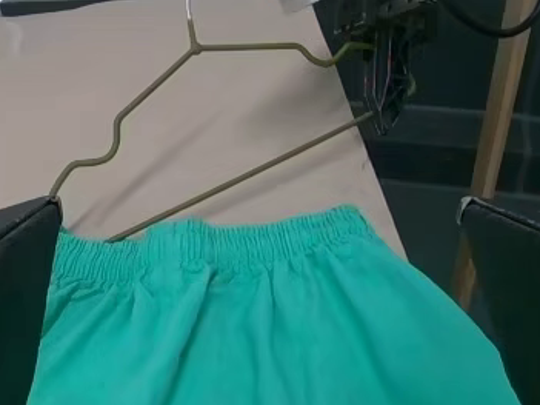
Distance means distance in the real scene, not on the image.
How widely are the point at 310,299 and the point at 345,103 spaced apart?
215 millimetres

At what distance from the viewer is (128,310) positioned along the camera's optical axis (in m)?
0.314

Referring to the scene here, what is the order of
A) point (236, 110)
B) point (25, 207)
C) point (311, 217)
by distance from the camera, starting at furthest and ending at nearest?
1. point (236, 110)
2. point (311, 217)
3. point (25, 207)

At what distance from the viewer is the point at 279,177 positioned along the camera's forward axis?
411mm

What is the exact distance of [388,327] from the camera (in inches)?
11.47

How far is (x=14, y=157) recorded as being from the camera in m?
0.446

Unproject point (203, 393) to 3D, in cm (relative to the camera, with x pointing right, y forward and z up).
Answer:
(-3.1, 27.4, -8.6)

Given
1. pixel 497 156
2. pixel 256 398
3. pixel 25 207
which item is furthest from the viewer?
pixel 497 156

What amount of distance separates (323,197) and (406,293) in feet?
0.359

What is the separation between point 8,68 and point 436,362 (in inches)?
19.37

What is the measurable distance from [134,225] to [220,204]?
57 millimetres

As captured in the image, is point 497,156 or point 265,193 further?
point 497,156

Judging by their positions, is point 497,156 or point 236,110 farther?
point 497,156

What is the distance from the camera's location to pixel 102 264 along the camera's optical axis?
33.6 centimetres

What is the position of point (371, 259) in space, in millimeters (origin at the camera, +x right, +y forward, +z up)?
(50, 317, -29)

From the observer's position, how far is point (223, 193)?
1.319ft

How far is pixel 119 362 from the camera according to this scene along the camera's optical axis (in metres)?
0.289

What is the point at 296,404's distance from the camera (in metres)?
0.269

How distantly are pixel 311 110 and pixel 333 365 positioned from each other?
0.800ft

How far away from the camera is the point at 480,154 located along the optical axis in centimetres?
85.3

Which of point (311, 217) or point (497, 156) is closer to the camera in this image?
point (311, 217)

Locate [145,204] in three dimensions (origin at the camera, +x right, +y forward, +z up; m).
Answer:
(-0.084, 0.397, -0.001)

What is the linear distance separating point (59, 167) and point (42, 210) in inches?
14.25
